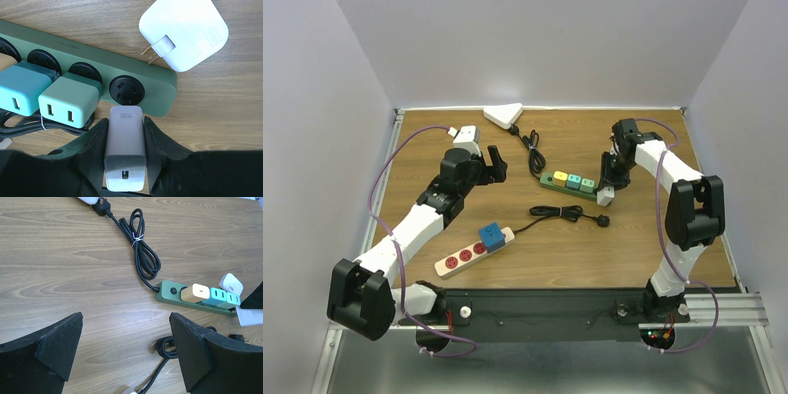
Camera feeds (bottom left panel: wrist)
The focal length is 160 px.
- How far does the strip near <167, 295> sit to either side of the jaws (cm)? Reply in plain English.
- About 8.3 cm right.
- Could you estimate how far the strip near <167, 295> is from the camera (cm)? Reply in plain English.
- It's about 35.6 cm away.
